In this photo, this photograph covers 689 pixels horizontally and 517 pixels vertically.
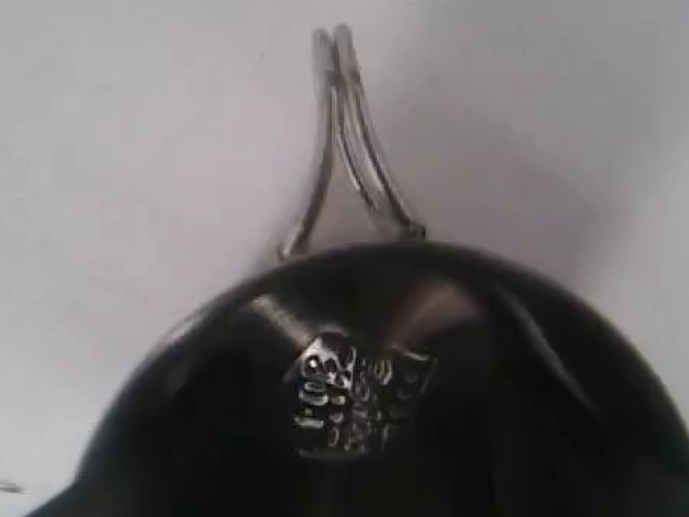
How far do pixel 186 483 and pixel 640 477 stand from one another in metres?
0.056

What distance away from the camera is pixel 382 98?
0.183m

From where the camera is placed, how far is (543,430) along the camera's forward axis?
105 mm

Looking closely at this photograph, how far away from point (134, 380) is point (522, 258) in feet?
0.322

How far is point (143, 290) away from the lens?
17.2cm

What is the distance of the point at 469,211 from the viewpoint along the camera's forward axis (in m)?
0.187

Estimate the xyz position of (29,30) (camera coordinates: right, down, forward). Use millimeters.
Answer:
(-70, -51, 166)

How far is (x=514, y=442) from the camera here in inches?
4.78

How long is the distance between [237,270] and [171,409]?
0.082 m

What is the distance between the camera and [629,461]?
0.084 metres

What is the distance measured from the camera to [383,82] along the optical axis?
0.602 feet

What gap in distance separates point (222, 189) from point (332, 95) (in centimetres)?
3.5

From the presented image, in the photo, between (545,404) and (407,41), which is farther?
(407,41)

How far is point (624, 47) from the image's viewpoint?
19.9 cm

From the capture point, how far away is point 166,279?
173 millimetres

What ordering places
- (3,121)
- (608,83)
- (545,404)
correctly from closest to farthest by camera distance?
(545,404) < (3,121) < (608,83)

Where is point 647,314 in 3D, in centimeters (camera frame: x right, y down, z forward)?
(8.1, 1.5, 20.0)

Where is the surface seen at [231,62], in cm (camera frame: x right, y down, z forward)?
(-2.7, -4.7, 17.7)

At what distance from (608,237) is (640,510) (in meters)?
0.132

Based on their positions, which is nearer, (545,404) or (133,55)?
(545,404)

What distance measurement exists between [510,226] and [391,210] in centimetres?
3.2

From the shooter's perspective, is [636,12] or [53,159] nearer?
[53,159]

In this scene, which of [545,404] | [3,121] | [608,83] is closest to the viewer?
[545,404]
